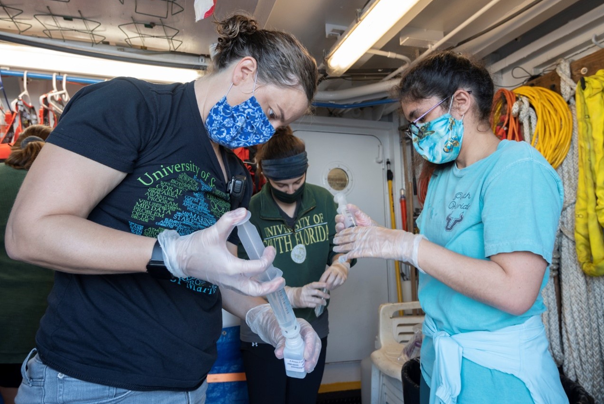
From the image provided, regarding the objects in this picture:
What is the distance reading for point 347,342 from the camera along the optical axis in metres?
3.65

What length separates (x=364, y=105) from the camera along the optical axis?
343 centimetres

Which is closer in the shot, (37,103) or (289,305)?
(289,305)

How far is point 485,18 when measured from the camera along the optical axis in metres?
2.72

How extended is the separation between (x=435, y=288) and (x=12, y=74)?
280 centimetres

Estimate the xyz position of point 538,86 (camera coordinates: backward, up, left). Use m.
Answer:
(-2.54, 0.69, -1.41)

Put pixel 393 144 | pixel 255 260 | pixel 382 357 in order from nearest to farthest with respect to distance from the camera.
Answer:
pixel 255 260, pixel 382 357, pixel 393 144

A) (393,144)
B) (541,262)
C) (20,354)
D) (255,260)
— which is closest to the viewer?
(255,260)

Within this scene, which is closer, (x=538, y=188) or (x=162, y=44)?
(x=538, y=188)

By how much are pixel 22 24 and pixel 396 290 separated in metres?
3.56

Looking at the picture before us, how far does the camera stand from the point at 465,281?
104 cm

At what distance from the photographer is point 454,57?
4.36 ft

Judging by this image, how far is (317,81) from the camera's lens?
1.31 meters

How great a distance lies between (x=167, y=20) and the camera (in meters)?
2.58

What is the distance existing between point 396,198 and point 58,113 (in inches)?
113

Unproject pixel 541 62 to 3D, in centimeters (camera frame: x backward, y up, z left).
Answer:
(-276, 90, -155)

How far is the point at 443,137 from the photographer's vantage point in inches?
52.0

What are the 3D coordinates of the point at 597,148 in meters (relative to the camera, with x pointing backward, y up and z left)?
(-2.09, 0.26, -1.45)

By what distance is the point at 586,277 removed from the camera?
86.4 inches

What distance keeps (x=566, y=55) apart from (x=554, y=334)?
1658 mm

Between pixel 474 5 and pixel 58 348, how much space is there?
2824 millimetres

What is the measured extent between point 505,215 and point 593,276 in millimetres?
1561
